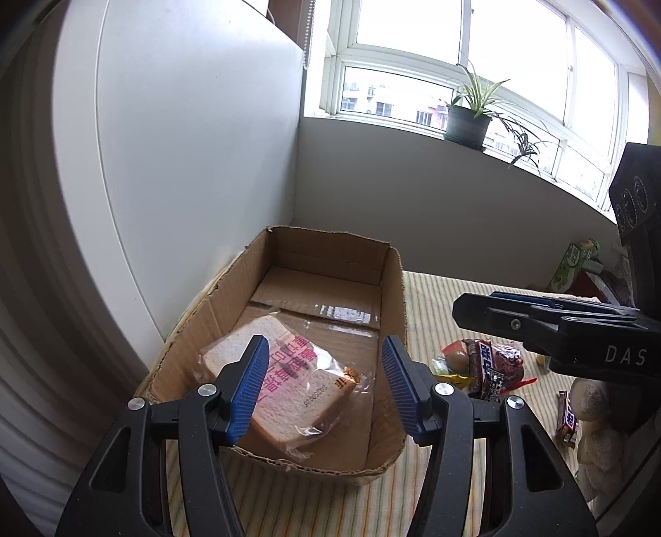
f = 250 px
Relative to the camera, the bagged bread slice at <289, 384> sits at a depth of 16.3 centimetres.
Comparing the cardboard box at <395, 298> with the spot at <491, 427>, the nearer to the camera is the spot at <491, 427>.
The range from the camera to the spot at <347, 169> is 67.9 centimetres.
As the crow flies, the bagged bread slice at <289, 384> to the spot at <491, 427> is 13.4 centimetres.
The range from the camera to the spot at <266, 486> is 13.3 centimetres.
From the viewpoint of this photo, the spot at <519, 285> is 82.0 centimetres away.
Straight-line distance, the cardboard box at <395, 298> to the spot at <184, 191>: 23.9 centimetres.
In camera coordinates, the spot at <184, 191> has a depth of 21.7 centimetres.
